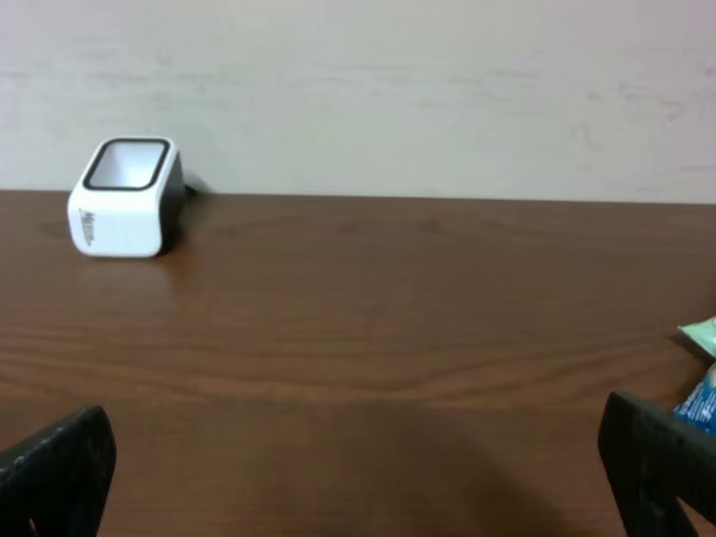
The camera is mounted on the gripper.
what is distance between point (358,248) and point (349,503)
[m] About 0.283 m
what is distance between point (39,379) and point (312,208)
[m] About 0.338 m
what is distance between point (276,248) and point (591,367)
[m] About 0.305 m
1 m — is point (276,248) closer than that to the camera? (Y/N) Y
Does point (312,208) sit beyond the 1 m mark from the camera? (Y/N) N
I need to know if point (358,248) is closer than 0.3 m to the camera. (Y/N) N
